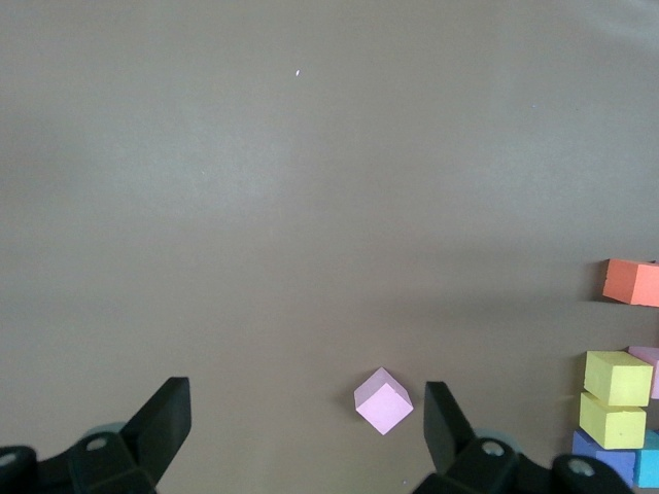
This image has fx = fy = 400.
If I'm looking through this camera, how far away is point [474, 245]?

It's about 62.5 cm away.

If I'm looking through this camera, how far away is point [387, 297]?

It's about 63.6 cm away.

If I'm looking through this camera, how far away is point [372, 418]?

It's about 60.1 cm away.

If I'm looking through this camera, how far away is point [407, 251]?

It's about 62.7 cm away.

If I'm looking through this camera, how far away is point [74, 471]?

It's about 9.5 cm away.

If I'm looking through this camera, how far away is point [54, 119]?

It's about 60.8 cm away.

